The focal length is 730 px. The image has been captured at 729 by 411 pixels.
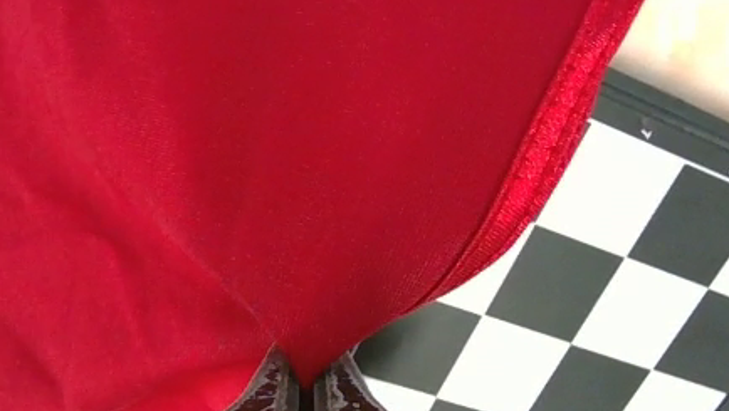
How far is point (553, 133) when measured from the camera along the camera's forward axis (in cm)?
20.8

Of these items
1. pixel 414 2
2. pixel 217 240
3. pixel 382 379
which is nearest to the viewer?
pixel 414 2

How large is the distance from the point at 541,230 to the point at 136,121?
0.13 metres

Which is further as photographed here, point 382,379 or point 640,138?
point 382,379

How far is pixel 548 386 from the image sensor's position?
0.854 feet

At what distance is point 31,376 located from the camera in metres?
0.23

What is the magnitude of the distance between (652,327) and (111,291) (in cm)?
18.4

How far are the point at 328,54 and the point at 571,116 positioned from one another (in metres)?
0.07

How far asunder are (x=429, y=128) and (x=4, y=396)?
0.540 ft

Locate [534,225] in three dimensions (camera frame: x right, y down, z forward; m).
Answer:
(0.054, 0.007, 0.233)

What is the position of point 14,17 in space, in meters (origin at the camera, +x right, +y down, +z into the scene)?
(-0.095, -0.051, 0.194)

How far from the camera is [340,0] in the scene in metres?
0.20

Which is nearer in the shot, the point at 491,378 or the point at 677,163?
the point at 677,163

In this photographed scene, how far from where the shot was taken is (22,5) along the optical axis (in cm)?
19.2

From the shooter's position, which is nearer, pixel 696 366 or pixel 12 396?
pixel 12 396

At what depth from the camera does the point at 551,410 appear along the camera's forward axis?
0.869ft

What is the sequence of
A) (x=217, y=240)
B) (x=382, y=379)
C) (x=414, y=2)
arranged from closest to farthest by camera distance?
(x=414, y=2)
(x=217, y=240)
(x=382, y=379)

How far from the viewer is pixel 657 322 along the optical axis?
0.26 m

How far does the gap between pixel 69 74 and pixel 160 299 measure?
0.07m

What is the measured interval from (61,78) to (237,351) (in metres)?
0.10

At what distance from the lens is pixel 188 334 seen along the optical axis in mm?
228

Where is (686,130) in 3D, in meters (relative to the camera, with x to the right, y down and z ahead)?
(0.099, -0.023, 0.229)

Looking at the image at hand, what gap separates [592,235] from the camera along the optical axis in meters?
0.24
